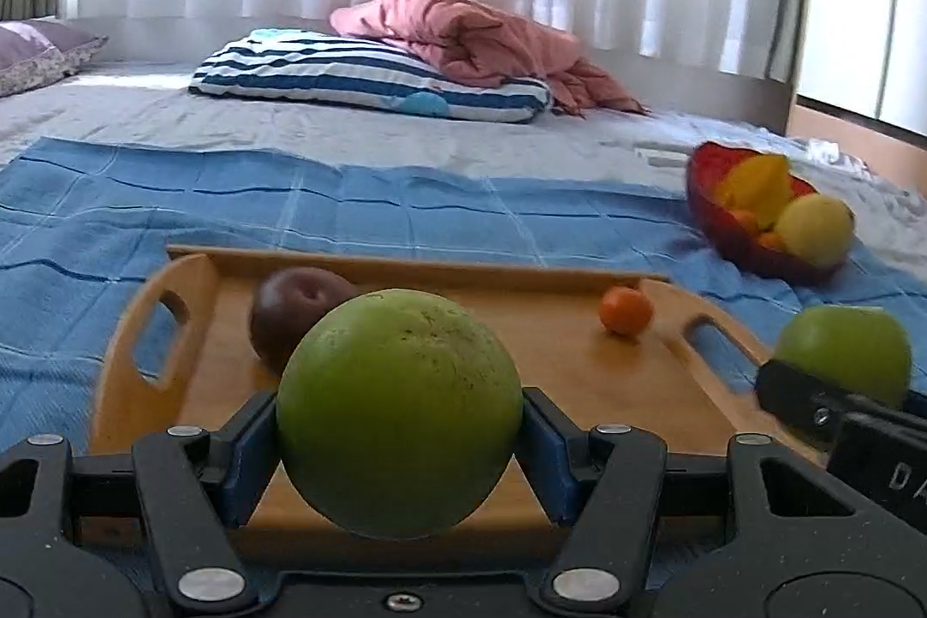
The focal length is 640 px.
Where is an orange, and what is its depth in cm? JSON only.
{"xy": [626, 310], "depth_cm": 40.3}
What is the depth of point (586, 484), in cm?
9.6
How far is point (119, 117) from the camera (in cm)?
95.1
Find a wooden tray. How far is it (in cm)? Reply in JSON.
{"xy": [655, 383], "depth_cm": 35.9}
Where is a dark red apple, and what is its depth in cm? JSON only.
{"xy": [294, 298], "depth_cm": 32.7}
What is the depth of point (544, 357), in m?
0.381
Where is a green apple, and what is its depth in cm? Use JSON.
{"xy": [855, 348], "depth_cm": 17.6}
